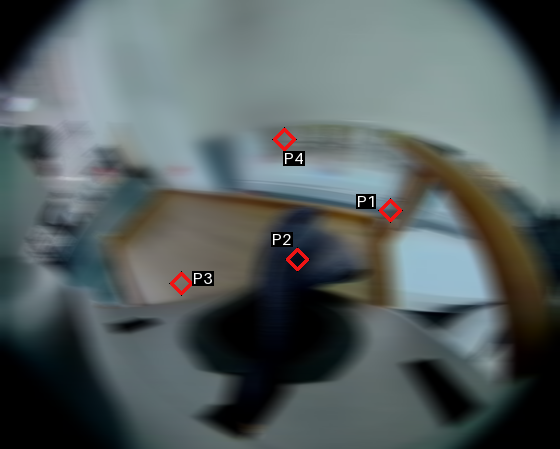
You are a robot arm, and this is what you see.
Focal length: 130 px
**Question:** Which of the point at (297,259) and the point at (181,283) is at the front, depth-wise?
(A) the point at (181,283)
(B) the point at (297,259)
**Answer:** (B)

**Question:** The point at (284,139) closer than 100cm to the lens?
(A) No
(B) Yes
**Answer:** (B)

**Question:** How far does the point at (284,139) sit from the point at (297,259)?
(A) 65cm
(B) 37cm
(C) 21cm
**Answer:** (A)

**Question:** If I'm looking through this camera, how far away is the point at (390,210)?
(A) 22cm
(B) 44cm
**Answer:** (B)

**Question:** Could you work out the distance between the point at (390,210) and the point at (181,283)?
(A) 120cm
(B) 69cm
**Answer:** (B)

